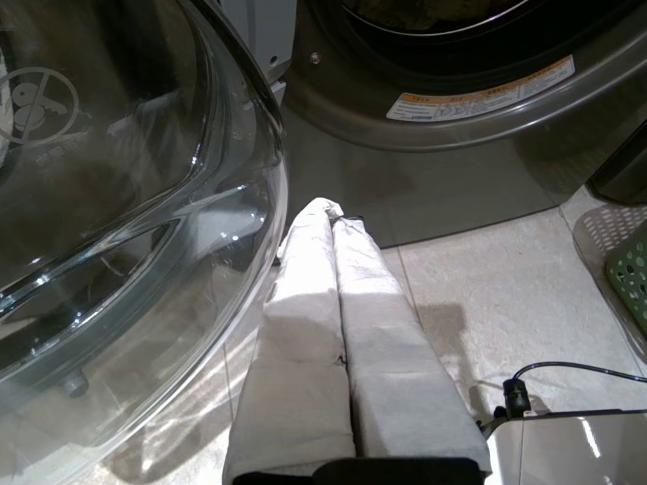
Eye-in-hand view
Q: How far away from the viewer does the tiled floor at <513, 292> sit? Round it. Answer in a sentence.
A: I'd estimate 0.86 m.
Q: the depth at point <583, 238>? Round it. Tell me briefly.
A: About 0.92 m.
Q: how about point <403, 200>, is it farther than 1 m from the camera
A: No.
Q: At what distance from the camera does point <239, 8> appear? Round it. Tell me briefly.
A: About 0.31 m from the camera.
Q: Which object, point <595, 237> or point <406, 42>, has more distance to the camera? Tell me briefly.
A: point <595, 237>
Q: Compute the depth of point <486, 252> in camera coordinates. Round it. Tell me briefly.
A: Roughly 0.90 m from the viewpoint.
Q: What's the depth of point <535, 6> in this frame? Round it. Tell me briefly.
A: About 0.63 m from the camera.
